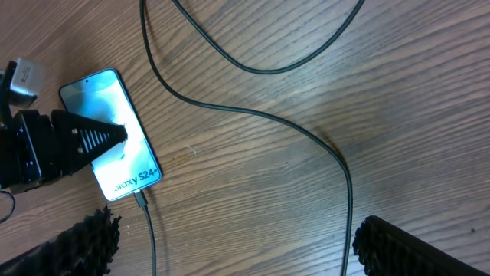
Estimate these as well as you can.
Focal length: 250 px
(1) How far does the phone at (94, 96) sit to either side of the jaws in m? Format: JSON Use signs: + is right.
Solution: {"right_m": -0.201}
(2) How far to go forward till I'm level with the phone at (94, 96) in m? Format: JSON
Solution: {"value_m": 0.251}
